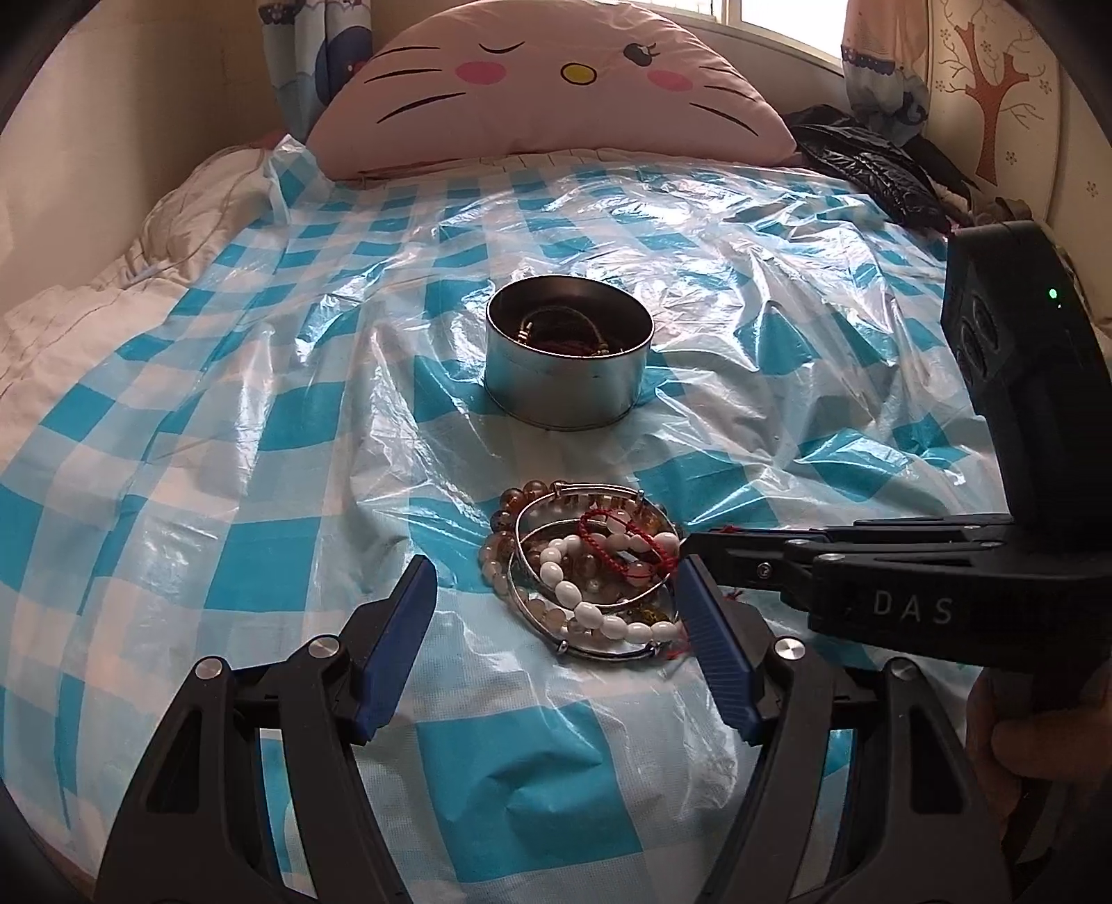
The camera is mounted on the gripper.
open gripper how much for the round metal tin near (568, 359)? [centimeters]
Best guess: 8.8 cm.
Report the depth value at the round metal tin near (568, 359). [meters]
0.206 m.
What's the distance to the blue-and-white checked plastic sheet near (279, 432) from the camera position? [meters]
Estimated at 0.232 m.
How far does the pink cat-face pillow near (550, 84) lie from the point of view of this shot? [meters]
Looks like 0.620 m.
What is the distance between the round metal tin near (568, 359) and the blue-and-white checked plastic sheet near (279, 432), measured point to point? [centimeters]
~18.6 cm
